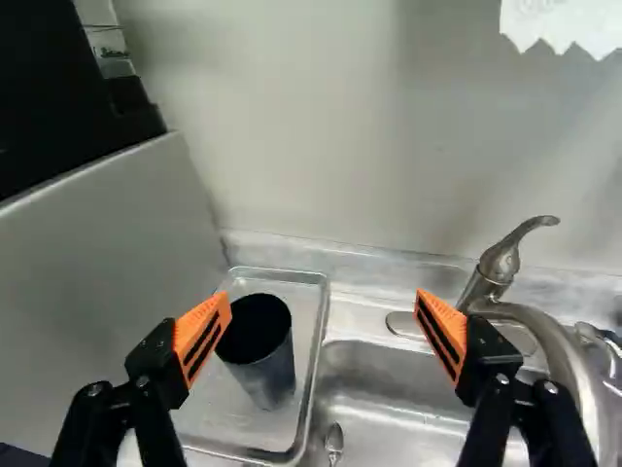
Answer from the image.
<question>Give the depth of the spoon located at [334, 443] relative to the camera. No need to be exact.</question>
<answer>The spoon located at [334, 443] appears at a camera distance of 46 centimeters.</answer>
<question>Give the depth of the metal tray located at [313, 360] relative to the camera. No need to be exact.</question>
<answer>The metal tray located at [313, 360] appears at a camera distance of 40 centimeters.</answer>
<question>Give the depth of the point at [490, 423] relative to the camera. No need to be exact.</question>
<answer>The point at [490, 423] appears at a camera distance of 9 centimeters.</answer>
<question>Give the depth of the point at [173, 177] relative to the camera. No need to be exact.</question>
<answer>The point at [173, 177] appears at a camera distance of 34 centimeters.</answer>
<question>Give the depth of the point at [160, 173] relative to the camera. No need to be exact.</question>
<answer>The point at [160, 173] appears at a camera distance of 32 centimeters.</answer>
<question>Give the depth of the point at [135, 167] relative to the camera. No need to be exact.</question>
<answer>The point at [135, 167] appears at a camera distance of 28 centimeters.</answer>
